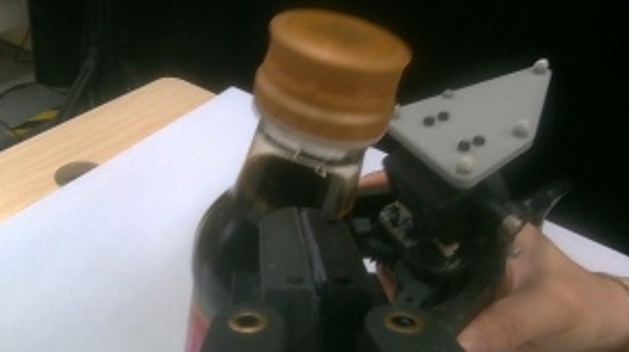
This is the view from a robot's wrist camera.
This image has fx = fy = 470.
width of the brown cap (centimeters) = 3.5
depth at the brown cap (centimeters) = 11.2
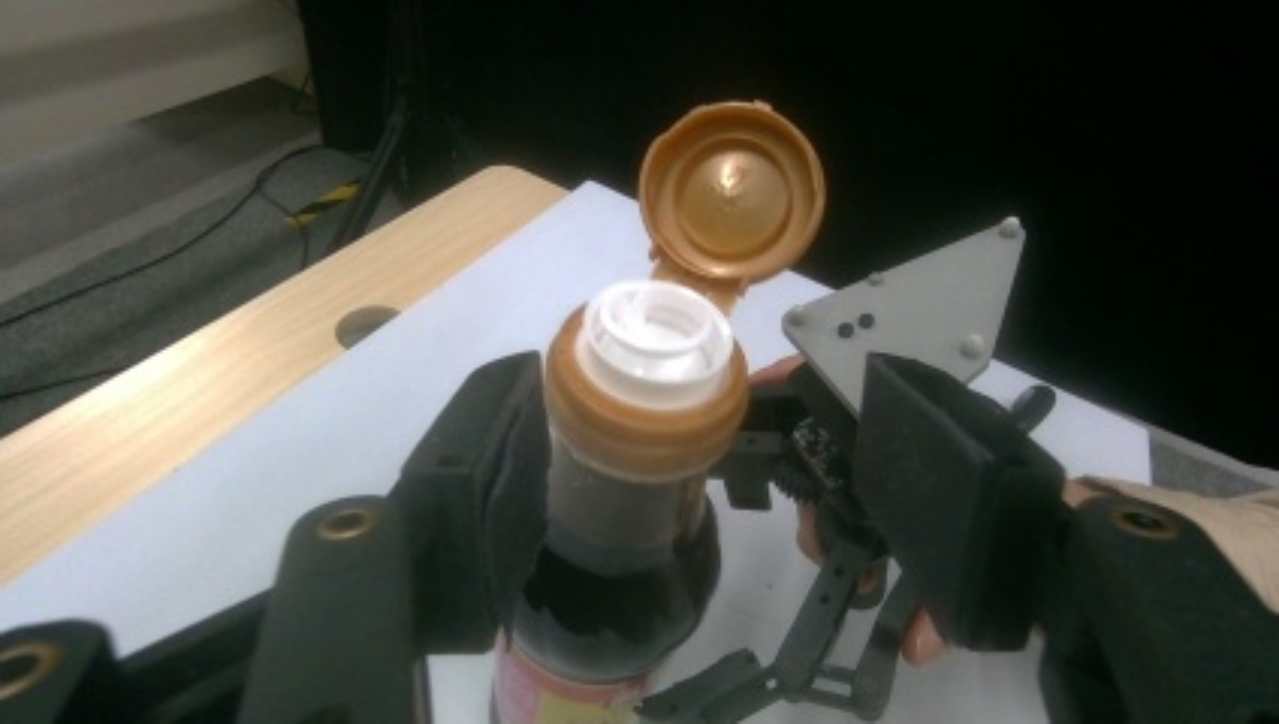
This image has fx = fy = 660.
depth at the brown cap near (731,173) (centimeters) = 14.1
